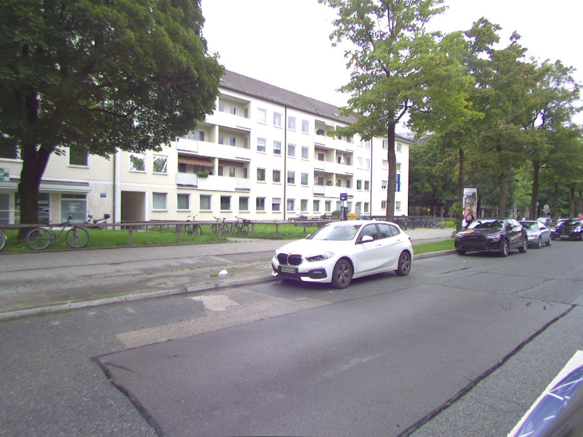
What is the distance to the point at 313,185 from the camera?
140 feet

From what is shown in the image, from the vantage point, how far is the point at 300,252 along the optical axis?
789 centimetres

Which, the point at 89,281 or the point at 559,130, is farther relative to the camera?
the point at 559,130

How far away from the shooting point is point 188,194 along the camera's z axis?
31.0 m

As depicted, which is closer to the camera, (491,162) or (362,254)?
(362,254)

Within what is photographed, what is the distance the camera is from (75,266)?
8763 mm

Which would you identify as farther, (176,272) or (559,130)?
(559,130)

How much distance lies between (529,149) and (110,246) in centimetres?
2547

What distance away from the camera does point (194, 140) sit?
31.0 m

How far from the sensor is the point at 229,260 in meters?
10.8

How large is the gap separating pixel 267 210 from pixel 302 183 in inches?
242

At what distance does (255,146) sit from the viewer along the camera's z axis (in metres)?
36.1

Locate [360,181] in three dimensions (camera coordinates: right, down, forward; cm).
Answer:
(939, -484, 5021)

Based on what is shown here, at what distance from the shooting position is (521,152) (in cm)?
2281

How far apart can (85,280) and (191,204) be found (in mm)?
24050

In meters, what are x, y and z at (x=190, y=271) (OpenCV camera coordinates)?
(-2.57, 1.29, 9.02)

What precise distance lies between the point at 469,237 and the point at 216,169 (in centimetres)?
2317

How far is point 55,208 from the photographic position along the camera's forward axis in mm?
23616

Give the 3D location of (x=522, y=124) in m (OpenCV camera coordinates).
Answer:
(15.21, -6.01, 24.89)

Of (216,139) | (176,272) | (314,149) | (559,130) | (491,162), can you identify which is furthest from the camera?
(314,149)

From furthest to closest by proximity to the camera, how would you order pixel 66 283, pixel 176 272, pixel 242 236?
pixel 242 236, pixel 176 272, pixel 66 283

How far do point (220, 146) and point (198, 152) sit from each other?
2.49m

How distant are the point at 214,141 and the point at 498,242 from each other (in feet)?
81.5
